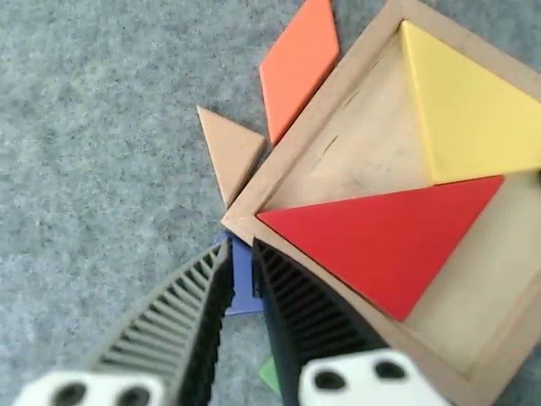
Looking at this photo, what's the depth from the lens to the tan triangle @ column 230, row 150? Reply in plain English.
Looks like 162 mm.
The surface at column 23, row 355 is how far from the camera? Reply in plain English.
About 173 mm from the camera.
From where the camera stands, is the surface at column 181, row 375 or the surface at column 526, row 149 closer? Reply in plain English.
the surface at column 181, row 375
